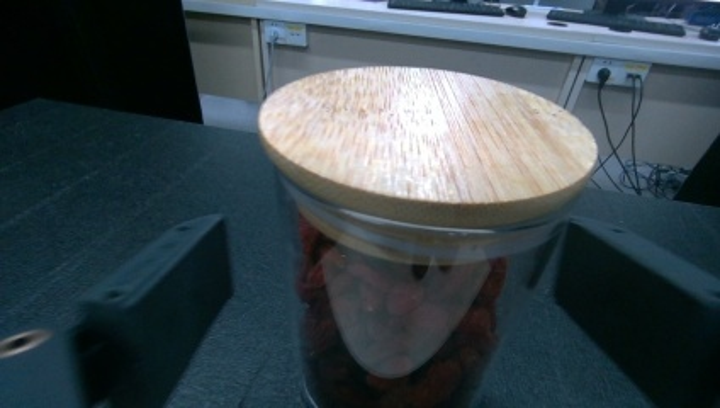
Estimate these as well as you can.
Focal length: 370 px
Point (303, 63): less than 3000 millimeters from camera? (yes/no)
Yes
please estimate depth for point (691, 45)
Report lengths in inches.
44.3 inches
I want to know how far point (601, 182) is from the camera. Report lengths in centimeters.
139.1 centimeters
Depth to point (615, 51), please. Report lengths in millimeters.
1164 millimeters
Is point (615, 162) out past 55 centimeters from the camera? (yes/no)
Yes
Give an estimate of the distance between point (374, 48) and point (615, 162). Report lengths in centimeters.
97.9 centimeters
